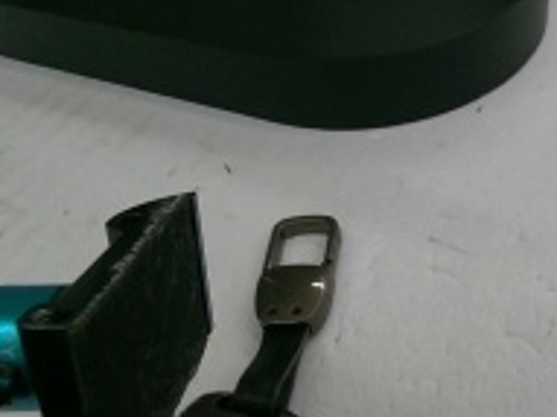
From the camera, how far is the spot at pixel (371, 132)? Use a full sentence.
Relative to the camera, the spot at pixel (371, 132) sits at a depth of 0.226 m.
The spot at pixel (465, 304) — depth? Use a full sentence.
The camera depth at the spot at pixel (465, 304) is 0.167 m.
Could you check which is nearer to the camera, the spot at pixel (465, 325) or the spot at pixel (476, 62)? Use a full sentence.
The nearer to the camera, of the spot at pixel (465, 325) and the spot at pixel (476, 62), is the spot at pixel (465, 325).
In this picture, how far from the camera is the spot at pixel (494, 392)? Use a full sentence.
The spot at pixel (494, 392) appears at a camera distance of 0.147 m.
